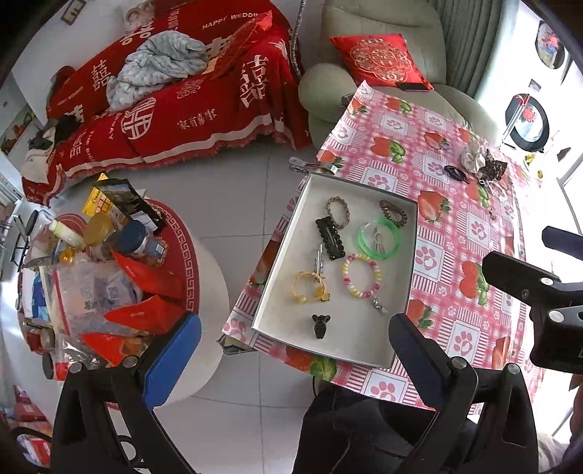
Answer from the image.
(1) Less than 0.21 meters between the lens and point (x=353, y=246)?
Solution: nope
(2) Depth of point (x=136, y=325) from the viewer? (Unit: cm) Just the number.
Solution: 39.1
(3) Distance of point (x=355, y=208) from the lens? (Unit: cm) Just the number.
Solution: 39.4
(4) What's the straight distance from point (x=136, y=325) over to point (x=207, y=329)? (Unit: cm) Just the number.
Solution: 23.4
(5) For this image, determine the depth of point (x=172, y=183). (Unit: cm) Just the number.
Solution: 114.8
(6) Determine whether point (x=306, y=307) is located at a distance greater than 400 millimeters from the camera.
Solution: nope
